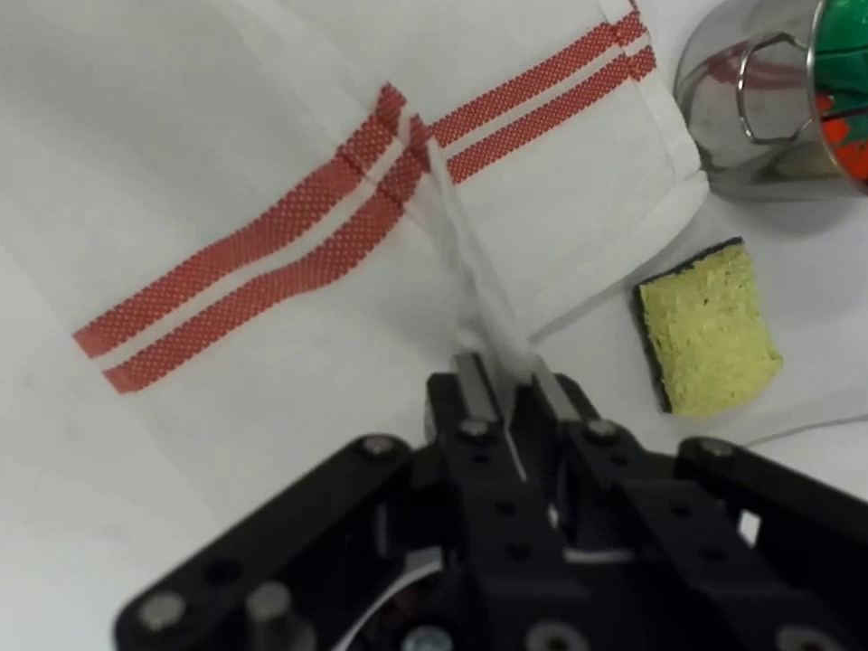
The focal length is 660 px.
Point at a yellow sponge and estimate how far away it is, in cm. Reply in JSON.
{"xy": [709, 330], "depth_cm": 28.5}
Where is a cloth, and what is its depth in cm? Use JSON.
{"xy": [311, 353], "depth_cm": 25.7}
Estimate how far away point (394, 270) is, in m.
0.255
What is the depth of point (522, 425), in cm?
16.1
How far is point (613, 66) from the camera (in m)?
0.266
